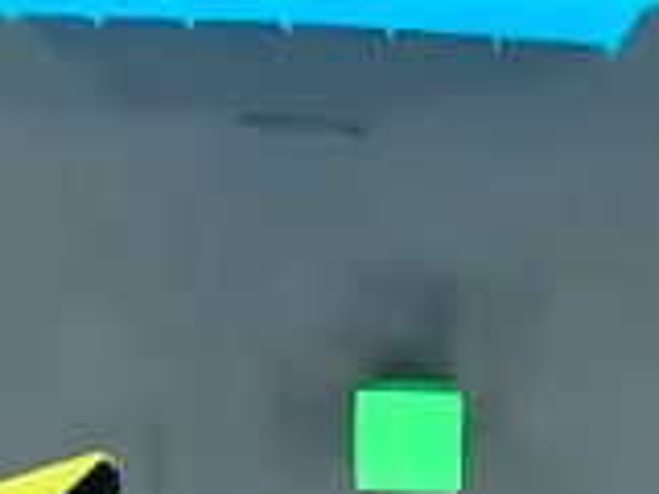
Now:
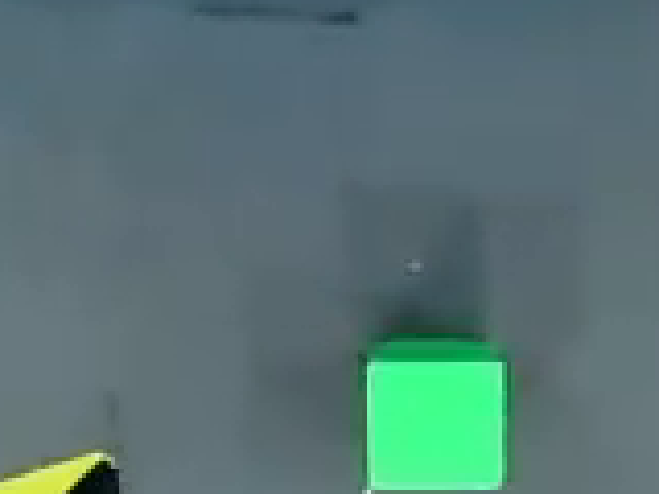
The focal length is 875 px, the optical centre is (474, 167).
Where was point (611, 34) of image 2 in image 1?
[562, 145]
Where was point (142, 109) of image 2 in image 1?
[191, 196]
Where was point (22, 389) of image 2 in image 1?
[84, 414]
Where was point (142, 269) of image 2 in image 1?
[187, 322]
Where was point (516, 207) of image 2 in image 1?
[483, 282]
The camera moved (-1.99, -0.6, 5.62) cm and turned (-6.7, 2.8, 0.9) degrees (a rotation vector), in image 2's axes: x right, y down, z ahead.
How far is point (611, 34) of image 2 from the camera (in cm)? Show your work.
In image 1: (562, 145)
Lens distortion: small
Corrected for the turn = (562, 145) rotated by (6.7, -2.8, -0.9) degrees = (518, 41)
Shift in x = 518 - 611 = -93 px
Pixels from centre = 518 - 474 = 44 px
Depth = (focal length · move right - pixels from centre · move ahead) / shift = (875 · (-1.99) - 44 · 5.62) / (-93) = (-1741.25 - 247.28) / (-93) = -1988.53 / (-93) = 21.4 cm
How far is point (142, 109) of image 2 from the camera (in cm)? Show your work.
In image 1: (191, 196)
Lens distortion: too large to triangulate
Depth by eye ≈ 20.7 cm
